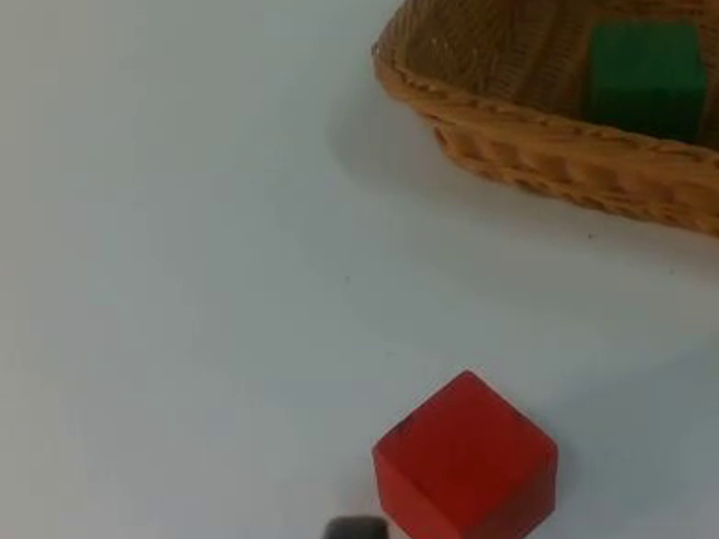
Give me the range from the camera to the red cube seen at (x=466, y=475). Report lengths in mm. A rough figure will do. Roughly 395 millimetres
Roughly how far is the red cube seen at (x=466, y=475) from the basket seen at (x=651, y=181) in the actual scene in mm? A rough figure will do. Roughly 175 millimetres
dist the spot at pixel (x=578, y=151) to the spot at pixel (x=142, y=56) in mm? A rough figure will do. Roughly 285 millimetres
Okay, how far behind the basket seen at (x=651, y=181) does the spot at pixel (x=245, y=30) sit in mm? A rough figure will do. Roughly 166 millimetres
